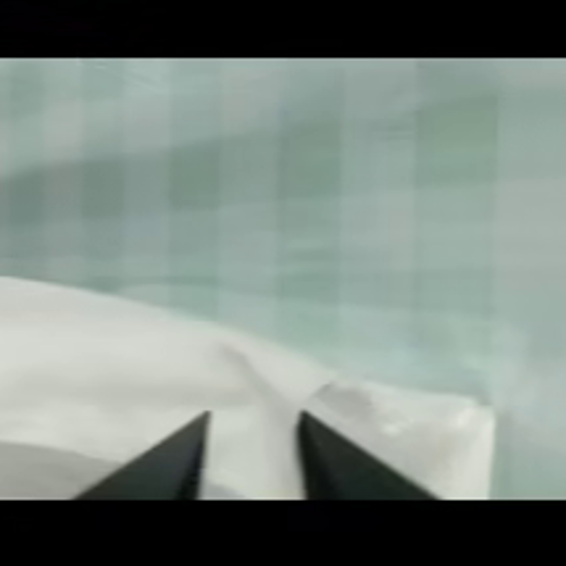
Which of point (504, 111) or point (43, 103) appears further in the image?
point (43, 103)

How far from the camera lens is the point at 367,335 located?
31.4 cm

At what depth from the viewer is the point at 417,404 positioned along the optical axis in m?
0.301

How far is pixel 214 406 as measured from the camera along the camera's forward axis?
36.0cm

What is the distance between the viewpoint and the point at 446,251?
297 mm

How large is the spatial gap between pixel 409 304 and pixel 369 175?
70 millimetres

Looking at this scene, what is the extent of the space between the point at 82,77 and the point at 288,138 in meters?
0.171

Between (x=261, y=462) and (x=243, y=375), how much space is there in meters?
0.052

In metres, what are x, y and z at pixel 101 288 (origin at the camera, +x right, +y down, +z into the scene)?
(-0.125, 0.004, 0.409)

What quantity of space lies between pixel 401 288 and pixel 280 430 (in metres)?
0.109

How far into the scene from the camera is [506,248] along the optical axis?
11.19 inches

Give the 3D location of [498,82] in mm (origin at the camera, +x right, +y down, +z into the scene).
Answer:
(98, -91, 287)

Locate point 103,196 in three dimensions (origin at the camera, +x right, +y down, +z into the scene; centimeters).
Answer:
(-12.1, -5.9, 40.7)

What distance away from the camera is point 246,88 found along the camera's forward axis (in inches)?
13.90

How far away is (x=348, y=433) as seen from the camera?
12.45 inches

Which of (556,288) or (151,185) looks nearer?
(556,288)

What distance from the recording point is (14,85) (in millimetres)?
449

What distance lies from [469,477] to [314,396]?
0.289 feet

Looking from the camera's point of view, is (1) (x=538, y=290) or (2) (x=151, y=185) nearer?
(1) (x=538, y=290)

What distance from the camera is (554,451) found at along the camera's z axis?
266mm

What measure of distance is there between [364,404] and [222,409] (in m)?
0.091
